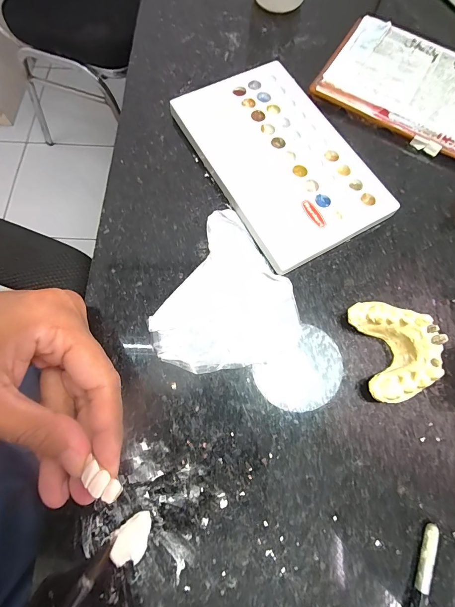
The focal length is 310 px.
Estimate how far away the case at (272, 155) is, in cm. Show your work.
Edges: (229, 77), (341, 244)
Physical size ≈ 14.1 cm
Size in pixels = √((341 - 229)² + (244 - 77)²) = 201 px
Depth = focal length · physical size / size in pixels = 310 · 14.1 / 201 = 21.7 cm
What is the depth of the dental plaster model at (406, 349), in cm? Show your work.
Edges: (387, 303), (387, 403)
Physical size ≈ 5.6 cm
Size in pixels = 403 - 303 = 100 px
Depth = focal length · physical size / size in pixels = 310 · 5.6 / 100 = 17.4 cm
